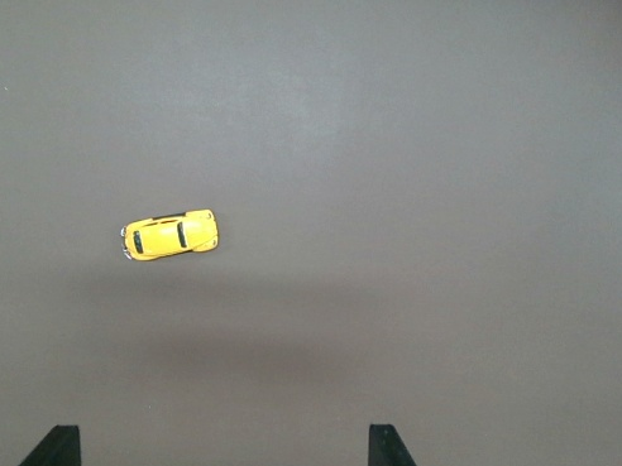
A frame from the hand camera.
Q1. I'm the arm. In my wrist camera, how far is the yellow beetle car above or below where I'm pointing? Answer in a sentence.
A1. In the eye-in-hand camera, the up/down gap between the gripper's aim and the yellow beetle car is 3.9 centimeters up.

Q2. Left or right: where is the yellow beetle car relative to the jaws? Answer in a sentence.
A2. For alignment with the yellow beetle car, the direction of travel is left.

Q3. Compute the depth of the yellow beetle car in camera coordinates. Answer in a sentence.
A3. The depth of the yellow beetle car is 54.0 centimeters.

